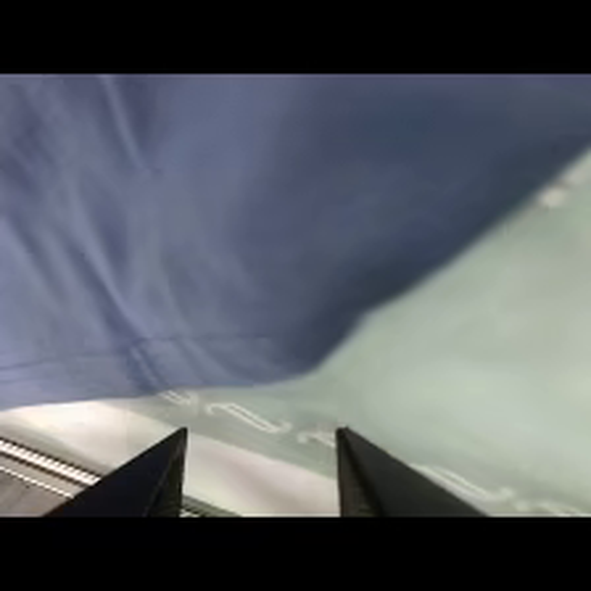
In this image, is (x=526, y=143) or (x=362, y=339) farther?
(x=362, y=339)

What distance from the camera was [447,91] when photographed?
128mm

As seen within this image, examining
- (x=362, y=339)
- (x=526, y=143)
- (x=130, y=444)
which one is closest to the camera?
(x=526, y=143)

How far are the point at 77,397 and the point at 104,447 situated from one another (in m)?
0.04

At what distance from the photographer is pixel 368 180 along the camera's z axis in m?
0.15

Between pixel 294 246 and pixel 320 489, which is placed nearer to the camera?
pixel 294 246

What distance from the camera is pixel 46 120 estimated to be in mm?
182

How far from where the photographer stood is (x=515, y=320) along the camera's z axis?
0.16 metres

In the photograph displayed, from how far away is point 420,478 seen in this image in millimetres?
153

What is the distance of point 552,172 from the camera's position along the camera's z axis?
13.0 centimetres

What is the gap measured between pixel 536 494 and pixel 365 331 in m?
0.08

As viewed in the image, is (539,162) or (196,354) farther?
(196,354)

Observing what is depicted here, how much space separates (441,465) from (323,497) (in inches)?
2.43

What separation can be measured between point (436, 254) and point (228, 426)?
12.3cm

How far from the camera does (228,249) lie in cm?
18.4

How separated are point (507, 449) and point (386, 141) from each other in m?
0.11

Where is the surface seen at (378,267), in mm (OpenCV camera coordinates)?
(33, -16, 164)

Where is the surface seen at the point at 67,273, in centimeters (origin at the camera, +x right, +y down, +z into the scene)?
(-7.1, -2.1, 22.6)

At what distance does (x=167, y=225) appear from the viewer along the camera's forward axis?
0.618 ft

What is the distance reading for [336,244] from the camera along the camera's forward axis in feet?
0.54

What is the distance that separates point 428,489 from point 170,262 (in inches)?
4.18

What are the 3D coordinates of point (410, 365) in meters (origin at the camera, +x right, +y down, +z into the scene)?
(0.046, 0.011, 0.182)

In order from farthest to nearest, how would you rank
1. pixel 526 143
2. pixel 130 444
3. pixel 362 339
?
pixel 130 444, pixel 362 339, pixel 526 143
